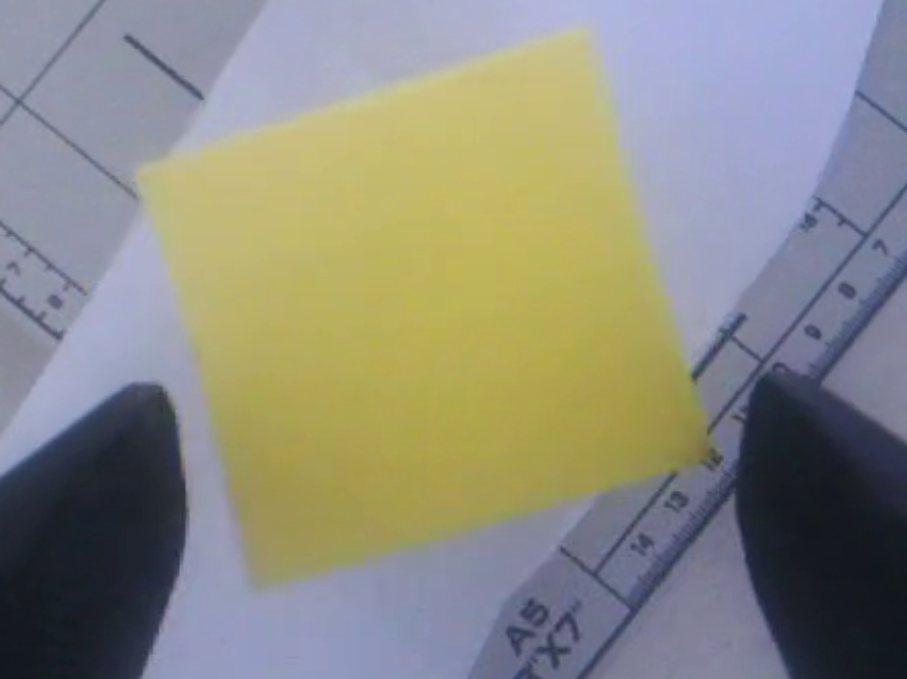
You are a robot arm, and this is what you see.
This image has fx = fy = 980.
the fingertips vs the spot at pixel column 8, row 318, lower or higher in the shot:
lower
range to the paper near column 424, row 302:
12.5 cm
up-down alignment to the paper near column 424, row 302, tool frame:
2.1 cm up
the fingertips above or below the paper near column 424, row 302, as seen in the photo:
below
